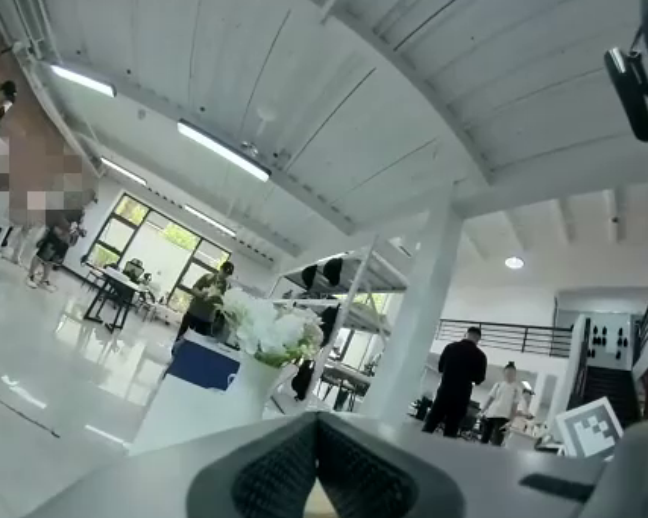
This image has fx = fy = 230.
The distance from the camera to point [219, 374] is 5.6 ft.
Point [266, 217] is at a depth of 14.0 ft.
The camera is separated from point [358, 309] by 5.4 ft.
The distance between the lens and point [223, 236] is 14.9 ft.
